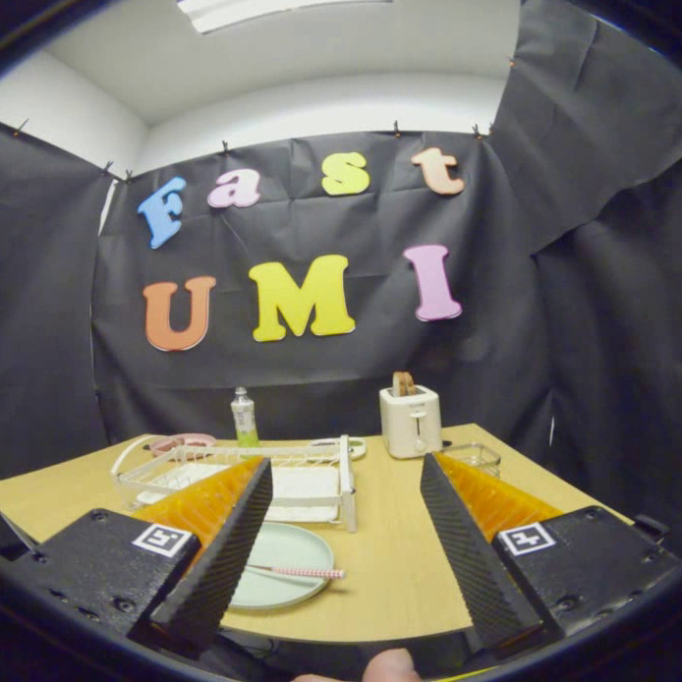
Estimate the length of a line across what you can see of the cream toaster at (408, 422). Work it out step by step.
Actual size ≈ 13.2 cm
Edge pixels: (381, 424), (439, 420)
Size in pixels = √((439 - 381)² + (424 - 420)²) = 58 px
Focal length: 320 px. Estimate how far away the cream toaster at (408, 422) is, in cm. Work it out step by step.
Depth = focal length × actual size / size in pixels = 320 × 13.2 / 58 = 72.8 cm
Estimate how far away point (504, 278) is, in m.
1.019
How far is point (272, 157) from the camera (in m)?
1.099
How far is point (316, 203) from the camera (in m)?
1.075
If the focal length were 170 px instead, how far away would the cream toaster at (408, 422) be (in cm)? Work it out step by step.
Depth = focal length × actual size / size in pixels = 170 × 13.2 / 58 = 38.7 cm
